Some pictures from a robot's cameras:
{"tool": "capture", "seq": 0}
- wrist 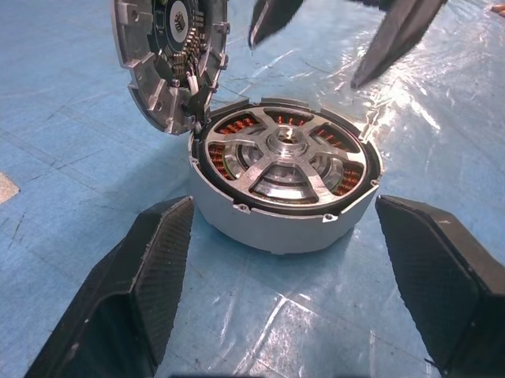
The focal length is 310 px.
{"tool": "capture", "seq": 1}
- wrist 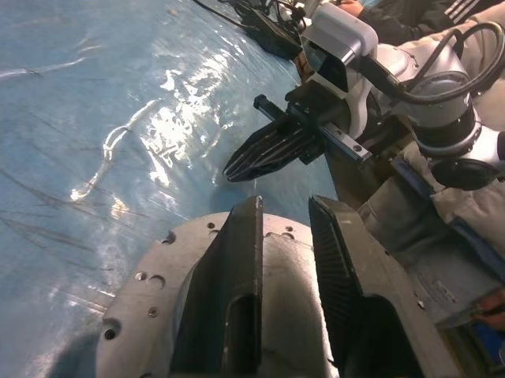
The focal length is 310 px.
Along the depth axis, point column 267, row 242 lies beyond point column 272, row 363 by 0.034 m.
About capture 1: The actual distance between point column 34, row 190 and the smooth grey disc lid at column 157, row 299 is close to 0.083 m.
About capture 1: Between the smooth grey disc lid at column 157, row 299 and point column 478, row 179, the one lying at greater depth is point column 478, row 179.
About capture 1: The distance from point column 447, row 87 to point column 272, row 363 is 0.262 m.
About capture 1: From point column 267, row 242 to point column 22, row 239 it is 0.096 m.
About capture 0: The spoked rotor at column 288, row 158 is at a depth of 0.144 m.
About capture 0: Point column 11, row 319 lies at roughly 0.114 m from the camera.
